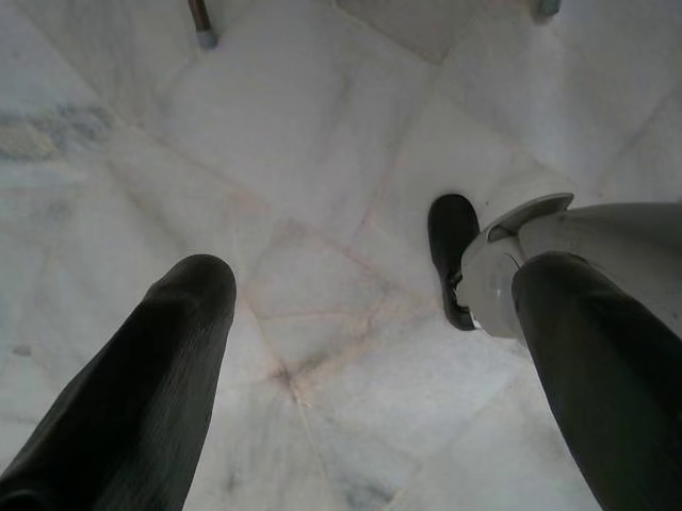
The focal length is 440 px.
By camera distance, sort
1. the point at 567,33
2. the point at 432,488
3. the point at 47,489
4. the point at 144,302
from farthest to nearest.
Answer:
the point at 432,488
the point at 567,33
the point at 144,302
the point at 47,489

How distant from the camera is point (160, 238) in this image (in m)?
0.636

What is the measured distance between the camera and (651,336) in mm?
67

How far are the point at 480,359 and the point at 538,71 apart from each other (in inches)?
15.43

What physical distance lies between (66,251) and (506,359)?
66.8 cm

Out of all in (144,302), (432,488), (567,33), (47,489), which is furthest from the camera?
(432,488)

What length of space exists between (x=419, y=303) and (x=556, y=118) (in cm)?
30.4

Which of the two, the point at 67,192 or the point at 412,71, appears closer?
the point at 412,71

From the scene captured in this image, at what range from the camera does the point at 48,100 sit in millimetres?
627

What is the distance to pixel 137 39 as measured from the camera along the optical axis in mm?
601

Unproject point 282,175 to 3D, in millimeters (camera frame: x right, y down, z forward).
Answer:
(-88, -111, 605)

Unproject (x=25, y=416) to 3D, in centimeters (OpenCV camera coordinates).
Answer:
(-52.2, 26.4, 70.2)

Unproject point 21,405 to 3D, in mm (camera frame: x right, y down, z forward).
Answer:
(-526, 245, 700)

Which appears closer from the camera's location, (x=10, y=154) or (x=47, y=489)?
(x=47, y=489)

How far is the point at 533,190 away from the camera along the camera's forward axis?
1.896 ft

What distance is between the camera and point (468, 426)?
0.624 metres

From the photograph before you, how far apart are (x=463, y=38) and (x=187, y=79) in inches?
14.83

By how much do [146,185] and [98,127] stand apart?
0.109m

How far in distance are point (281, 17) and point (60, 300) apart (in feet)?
1.755

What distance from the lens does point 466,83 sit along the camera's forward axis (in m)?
0.568

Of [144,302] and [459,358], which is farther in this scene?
[459,358]

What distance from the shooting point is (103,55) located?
609mm

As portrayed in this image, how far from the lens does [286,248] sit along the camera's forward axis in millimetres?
618
